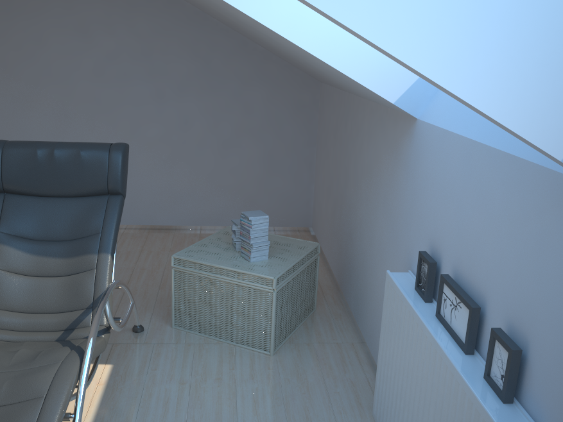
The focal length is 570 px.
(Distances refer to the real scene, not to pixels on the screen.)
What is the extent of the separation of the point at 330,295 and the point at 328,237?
710 mm

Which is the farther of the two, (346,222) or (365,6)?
(346,222)

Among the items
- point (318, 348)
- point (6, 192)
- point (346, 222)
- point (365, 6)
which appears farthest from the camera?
point (346, 222)

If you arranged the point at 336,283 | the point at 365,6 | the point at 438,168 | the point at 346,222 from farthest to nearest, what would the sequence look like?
the point at 336,283
the point at 346,222
the point at 438,168
the point at 365,6

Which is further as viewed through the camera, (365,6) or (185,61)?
(185,61)

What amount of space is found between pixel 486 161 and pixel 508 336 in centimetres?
60

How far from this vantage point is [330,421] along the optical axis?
113 inches

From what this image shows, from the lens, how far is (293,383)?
3.18m

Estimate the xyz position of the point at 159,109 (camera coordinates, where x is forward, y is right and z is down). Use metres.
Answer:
(5.39, -1.16, -0.96)

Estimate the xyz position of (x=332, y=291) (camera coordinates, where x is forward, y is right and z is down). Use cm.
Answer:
(442, 40, 62)

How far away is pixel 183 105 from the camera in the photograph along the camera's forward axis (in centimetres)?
540

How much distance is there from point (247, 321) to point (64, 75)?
316cm

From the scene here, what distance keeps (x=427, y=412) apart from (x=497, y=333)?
0.56 meters

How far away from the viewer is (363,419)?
290 centimetres

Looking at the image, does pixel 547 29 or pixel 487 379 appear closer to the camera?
pixel 547 29

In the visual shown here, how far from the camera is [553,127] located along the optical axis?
1312 millimetres

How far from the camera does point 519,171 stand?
1763 mm

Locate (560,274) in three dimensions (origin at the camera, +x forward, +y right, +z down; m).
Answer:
(1.54, 0.75, 0.17)

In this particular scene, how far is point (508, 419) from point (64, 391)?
1.55m

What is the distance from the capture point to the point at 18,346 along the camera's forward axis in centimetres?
260

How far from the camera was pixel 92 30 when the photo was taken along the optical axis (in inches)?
202

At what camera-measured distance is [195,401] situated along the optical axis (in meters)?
2.98

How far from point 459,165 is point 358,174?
1.66 metres
